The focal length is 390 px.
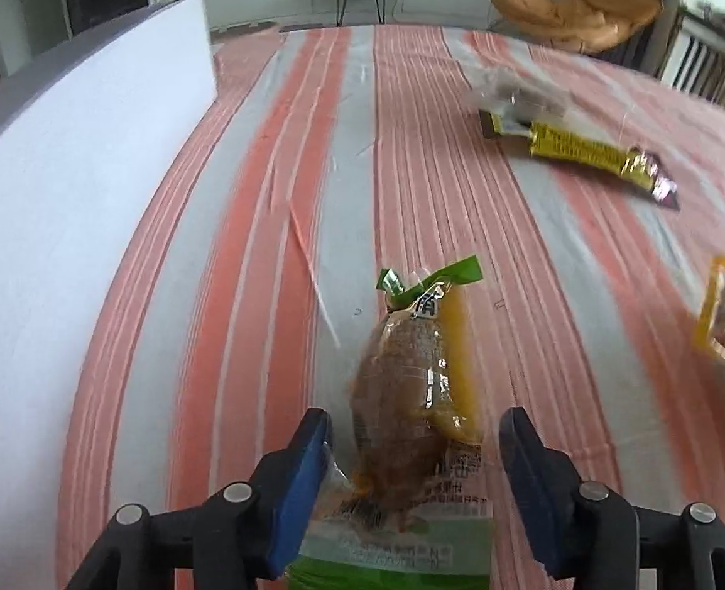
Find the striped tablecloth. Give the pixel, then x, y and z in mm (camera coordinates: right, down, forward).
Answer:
(258, 238), at (-51, -28, 183)

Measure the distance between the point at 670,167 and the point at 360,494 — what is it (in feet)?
1.115

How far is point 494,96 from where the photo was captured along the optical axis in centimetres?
23.0

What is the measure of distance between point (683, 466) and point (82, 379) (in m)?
0.261

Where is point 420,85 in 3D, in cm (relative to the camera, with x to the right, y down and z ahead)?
(4.5, -18.1, 29.6)

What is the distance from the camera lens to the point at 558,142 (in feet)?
0.719

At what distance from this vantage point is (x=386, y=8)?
2.019 meters

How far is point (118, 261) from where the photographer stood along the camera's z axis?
17.6cm

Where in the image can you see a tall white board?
[44,238]

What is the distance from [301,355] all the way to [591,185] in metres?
0.206

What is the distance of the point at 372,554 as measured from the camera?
100mm

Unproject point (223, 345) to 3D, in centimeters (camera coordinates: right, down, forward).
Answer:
(-5.6, 2.0, 14.8)

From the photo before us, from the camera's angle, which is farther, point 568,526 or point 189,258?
point 189,258

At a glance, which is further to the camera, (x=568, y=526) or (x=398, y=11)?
(x=398, y=11)

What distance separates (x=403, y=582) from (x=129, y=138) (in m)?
0.238

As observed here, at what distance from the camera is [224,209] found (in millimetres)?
198

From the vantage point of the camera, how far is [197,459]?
12.0 cm

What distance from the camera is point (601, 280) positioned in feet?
0.539

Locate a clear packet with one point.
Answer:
(519, 97)

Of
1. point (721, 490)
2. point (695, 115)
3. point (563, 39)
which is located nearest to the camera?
point (721, 490)
